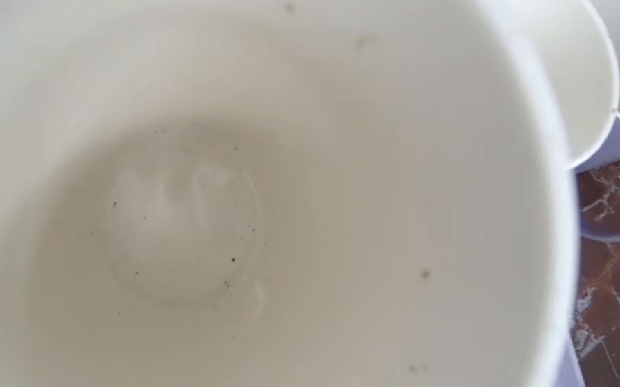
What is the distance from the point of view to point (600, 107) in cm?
20.6

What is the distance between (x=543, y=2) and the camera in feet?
0.714

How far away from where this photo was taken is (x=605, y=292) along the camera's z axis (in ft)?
1.061

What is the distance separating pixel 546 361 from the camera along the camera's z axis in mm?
60
